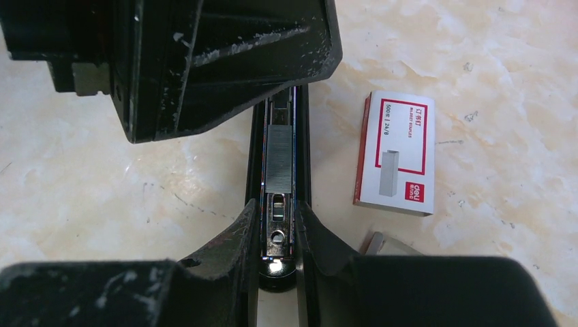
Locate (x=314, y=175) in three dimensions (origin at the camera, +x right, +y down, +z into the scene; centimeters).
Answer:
(1.4, 0.6, 16.9)

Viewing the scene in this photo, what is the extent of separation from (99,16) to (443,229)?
170 millimetres

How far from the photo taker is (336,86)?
19.0 centimetres

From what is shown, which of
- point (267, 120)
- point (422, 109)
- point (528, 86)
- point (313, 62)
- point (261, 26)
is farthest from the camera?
point (528, 86)

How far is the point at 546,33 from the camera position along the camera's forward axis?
20.5cm

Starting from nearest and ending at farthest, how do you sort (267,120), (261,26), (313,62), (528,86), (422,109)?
(261,26)
(313,62)
(267,120)
(422,109)
(528,86)

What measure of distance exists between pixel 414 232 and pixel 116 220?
16.2cm

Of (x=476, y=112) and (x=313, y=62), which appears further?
(x=476, y=112)

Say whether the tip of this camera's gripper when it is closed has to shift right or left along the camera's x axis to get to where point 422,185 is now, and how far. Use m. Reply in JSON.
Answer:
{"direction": "right", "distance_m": 0.074}

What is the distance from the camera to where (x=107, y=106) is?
0.186 m

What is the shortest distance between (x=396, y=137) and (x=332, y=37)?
0.080 m

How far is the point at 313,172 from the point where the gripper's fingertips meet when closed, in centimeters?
3.2

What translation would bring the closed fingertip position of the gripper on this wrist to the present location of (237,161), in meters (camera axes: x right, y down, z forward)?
(-0.026, -0.023, 0.023)

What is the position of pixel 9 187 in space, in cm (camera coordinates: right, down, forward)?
(-16.1, 1.3, 16.7)

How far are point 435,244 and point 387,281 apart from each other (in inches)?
5.61

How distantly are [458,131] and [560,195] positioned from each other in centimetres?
6.4

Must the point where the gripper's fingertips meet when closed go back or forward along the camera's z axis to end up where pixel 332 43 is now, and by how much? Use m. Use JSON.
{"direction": "back", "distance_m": 0.043}

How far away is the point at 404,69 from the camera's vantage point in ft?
0.639

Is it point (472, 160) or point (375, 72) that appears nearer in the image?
point (472, 160)

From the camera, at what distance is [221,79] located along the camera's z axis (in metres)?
0.085

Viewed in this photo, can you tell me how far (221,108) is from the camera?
89 mm

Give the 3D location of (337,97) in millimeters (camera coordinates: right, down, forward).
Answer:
(31, -43, 187)

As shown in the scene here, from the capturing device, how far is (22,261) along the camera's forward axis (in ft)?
0.506

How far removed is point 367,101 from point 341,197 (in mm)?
61

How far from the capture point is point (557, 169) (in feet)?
0.557

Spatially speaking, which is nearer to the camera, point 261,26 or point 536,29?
point 261,26

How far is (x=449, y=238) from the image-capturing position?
0.512 ft
